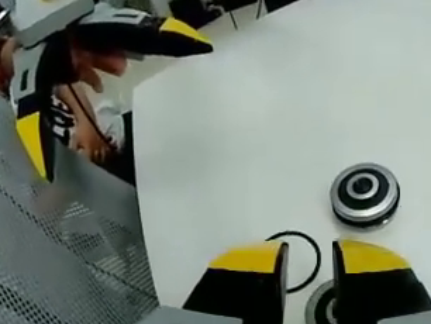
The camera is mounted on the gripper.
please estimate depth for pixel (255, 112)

31cm

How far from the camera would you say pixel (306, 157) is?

23cm

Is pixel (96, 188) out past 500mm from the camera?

No

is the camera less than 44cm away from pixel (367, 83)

Yes

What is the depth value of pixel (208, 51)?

23cm

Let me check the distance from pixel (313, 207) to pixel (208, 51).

14cm

